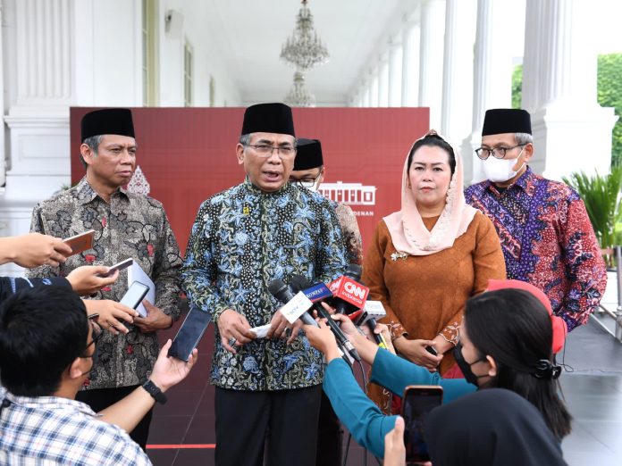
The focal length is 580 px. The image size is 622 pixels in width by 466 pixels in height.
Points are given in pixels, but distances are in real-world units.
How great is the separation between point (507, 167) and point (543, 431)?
143cm

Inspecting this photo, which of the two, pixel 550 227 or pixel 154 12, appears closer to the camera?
pixel 550 227

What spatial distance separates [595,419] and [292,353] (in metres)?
2.52

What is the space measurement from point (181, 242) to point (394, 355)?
472cm

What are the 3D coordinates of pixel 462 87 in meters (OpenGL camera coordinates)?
(2.51, 2.41, -9.70)

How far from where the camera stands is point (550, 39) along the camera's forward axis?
5457 mm

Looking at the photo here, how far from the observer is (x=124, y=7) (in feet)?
26.4

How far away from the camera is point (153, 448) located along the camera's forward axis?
299 centimetres

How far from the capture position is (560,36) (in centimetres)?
540

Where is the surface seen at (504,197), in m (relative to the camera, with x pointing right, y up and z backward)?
(0.76, 0.14, -2.31)

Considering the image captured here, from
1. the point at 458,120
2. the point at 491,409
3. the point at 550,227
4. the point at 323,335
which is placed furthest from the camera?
the point at 458,120

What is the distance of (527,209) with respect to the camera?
87.7 inches

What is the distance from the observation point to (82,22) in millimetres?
6449

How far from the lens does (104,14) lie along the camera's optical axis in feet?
23.4

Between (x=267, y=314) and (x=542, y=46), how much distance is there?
4.85m

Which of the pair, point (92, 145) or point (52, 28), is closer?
point (92, 145)

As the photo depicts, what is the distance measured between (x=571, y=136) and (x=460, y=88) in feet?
14.9

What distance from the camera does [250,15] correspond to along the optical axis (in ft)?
45.4

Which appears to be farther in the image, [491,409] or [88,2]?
[88,2]

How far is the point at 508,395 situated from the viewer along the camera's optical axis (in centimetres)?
103

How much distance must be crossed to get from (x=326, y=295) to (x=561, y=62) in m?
4.90

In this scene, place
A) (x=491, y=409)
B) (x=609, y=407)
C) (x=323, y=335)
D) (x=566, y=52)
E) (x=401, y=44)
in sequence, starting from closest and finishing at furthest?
(x=491, y=409)
(x=323, y=335)
(x=609, y=407)
(x=566, y=52)
(x=401, y=44)

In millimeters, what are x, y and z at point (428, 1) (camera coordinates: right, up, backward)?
(2299, 4538, -11445)
